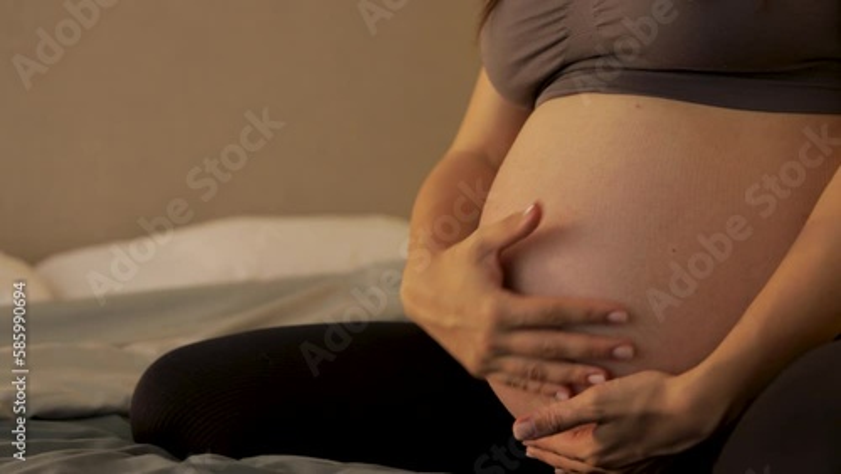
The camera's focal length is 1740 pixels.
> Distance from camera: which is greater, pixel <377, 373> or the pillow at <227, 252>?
The pillow at <227, 252>.
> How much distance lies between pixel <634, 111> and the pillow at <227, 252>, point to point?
About 1.25 metres.
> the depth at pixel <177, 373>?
About 2.00 metres.
